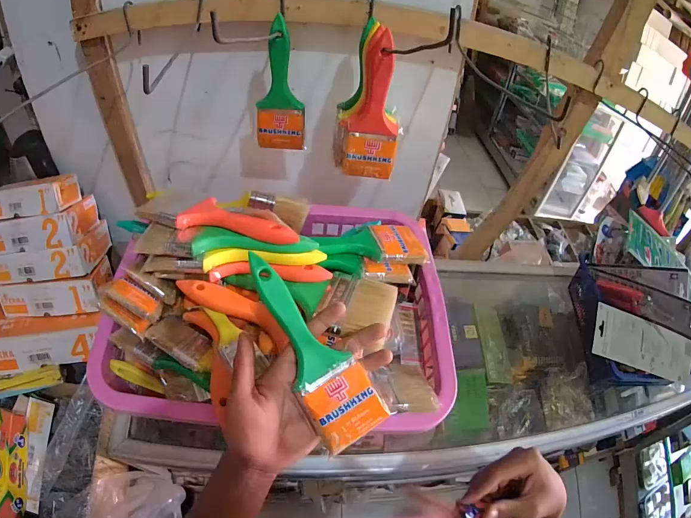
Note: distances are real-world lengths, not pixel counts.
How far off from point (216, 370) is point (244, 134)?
370 mm

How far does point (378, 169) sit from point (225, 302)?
0.24 meters

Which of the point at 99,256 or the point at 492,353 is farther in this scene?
the point at 492,353

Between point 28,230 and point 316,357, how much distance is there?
526 mm

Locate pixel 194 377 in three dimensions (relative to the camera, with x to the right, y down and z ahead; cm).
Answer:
(-15.4, 12.2, 34.6)

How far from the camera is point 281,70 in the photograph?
39.2 centimetres

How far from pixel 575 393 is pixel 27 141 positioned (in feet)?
4.30

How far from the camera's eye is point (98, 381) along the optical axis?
0.32m

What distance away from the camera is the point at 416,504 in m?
0.27

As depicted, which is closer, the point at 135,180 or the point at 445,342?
the point at 445,342

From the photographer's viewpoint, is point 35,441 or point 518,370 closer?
point 35,441

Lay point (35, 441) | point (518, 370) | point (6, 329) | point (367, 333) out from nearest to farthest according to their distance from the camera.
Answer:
point (367, 333), point (35, 441), point (6, 329), point (518, 370)

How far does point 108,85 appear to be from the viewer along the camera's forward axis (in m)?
0.42

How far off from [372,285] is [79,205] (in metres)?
0.50

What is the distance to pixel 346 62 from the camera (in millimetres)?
467

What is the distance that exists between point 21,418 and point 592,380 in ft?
3.28

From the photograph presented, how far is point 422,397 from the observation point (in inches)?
14.26

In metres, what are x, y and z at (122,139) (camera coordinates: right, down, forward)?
(-0.342, -0.197, 0.485)

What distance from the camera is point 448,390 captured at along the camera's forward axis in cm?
37.8

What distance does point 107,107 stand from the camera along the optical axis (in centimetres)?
43.6

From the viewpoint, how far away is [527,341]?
766 millimetres

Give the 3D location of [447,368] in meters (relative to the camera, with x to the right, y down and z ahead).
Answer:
(0.117, 0.120, 0.395)

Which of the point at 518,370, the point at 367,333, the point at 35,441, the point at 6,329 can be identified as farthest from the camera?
the point at 518,370
